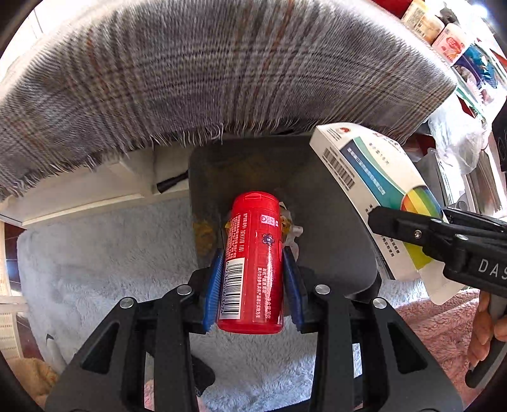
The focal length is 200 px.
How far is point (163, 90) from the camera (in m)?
0.116
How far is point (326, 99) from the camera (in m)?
0.164
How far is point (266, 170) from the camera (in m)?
0.200
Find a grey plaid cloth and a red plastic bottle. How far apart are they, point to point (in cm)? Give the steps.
Grey plaid cloth: pixel (138, 73), depth ≈ 9.1 cm
Red plastic bottle: pixel (252, 288), depth ≈ 8.9 cm
Offset in the image plane ≈ 14.9 cm
Depth offset = 9.1 − 8.9 = 0.2 cm
Distance = √(offset in the image plane² + depth offset²) = √(14.9² + 0.2²) = 14.9 cm
